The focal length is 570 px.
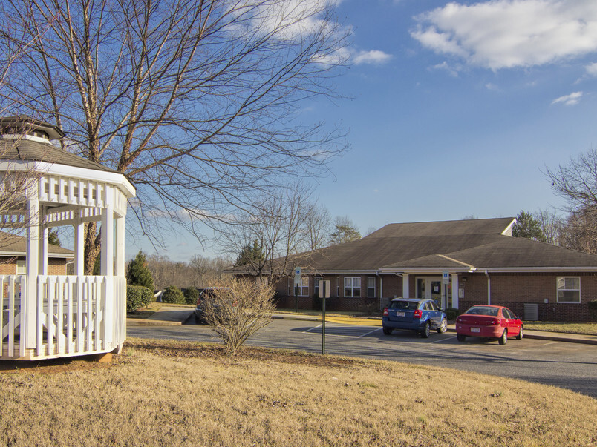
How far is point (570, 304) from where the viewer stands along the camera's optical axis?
28.0m

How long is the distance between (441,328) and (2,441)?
19.8 m

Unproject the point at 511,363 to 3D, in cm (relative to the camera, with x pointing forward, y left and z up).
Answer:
(1486, -549, -363)

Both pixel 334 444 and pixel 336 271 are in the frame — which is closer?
pixel 334 444

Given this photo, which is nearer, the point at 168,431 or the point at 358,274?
the point at 168,431

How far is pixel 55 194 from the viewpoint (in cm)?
830

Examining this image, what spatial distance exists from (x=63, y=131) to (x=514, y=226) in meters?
53.5

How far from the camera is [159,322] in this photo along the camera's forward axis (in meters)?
24.0

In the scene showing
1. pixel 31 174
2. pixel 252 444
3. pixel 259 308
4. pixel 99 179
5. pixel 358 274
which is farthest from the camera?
pixel 358 274

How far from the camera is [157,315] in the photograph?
92.3 ft

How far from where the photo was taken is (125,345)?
12.1 metres

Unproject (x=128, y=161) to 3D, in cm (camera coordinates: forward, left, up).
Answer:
(1283, 389, 141)

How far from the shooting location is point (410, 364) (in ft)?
43.1

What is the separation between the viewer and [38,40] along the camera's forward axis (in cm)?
993

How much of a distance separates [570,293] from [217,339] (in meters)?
19.0

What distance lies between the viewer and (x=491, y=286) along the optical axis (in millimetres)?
29929

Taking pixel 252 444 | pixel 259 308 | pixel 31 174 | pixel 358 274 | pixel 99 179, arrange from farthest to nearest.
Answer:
pixel 358 274 > pixel 259 308 > pixel 99 179 > pixel 31 174 > pixel 252 444

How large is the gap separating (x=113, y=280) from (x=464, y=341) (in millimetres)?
14643

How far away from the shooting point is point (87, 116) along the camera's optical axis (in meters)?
12.4

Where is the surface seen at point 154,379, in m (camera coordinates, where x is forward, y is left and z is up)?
(8.01, 2.06, -2.23)

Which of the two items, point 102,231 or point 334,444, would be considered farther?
point 102,231

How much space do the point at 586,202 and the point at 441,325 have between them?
789 cm

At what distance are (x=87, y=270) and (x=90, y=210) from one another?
99.3 inches
